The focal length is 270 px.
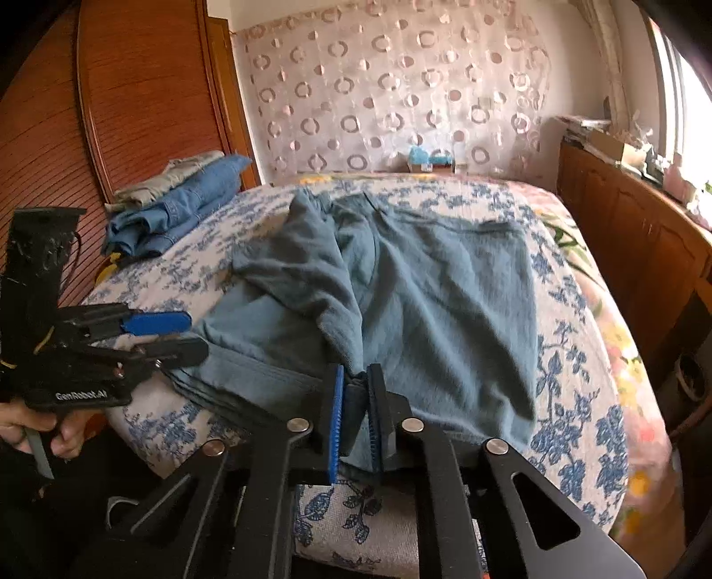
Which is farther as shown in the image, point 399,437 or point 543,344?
point 543,344

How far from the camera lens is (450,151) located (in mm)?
1643

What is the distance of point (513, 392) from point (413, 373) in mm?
59

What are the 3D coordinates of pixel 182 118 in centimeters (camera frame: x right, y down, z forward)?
(-72.0, -79.6, 79.8)

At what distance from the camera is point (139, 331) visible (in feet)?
0.57

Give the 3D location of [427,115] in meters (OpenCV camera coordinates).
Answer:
(0.515, -1.325, 1.527)

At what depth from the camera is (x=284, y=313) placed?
0.20 m

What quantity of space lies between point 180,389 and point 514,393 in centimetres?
21.1

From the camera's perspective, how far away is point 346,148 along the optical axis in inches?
72.19

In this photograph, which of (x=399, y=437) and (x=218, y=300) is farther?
(x=218, y=300)

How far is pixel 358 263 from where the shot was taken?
0.762 feet

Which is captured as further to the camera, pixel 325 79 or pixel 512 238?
pixel 325 79

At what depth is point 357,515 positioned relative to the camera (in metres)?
0.10

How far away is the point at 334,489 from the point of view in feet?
0.38

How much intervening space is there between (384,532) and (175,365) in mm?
147

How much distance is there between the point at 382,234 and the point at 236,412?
8.33 inches

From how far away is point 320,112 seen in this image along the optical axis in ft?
5.50

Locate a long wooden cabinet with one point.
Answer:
(623,223)

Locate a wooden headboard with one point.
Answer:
(89,112)

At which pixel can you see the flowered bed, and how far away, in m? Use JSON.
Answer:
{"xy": [579, 356], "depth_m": 0.144}
